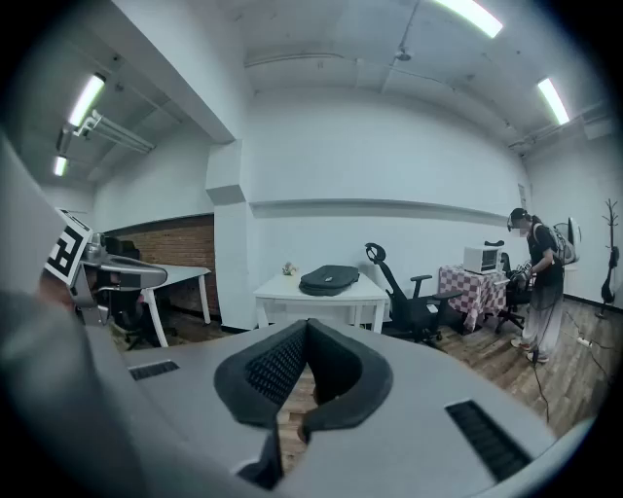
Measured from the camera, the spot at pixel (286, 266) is 128 cm away.
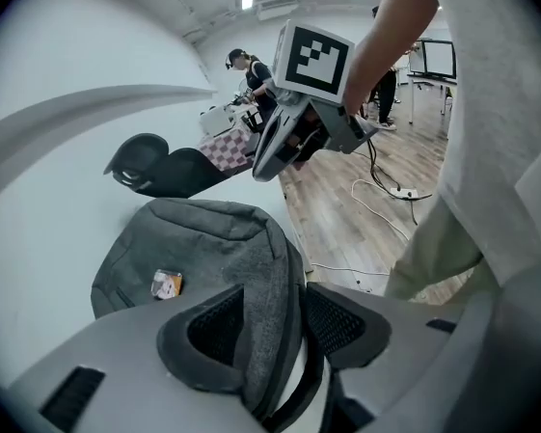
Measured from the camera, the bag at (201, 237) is 21 cm away.
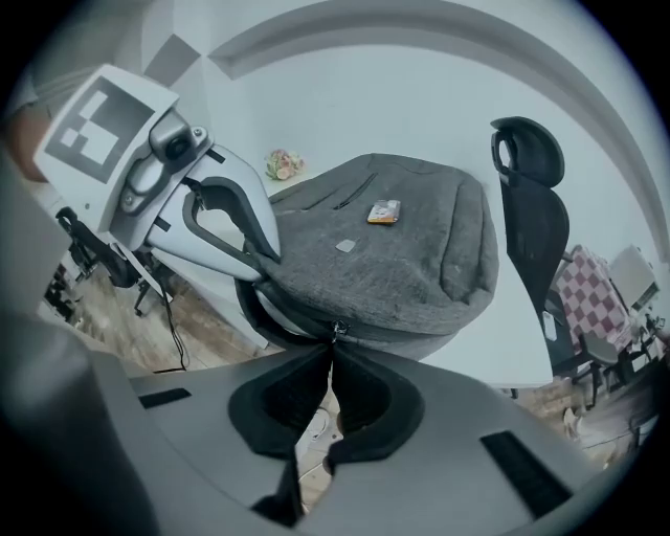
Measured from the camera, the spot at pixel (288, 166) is 51 cm away.
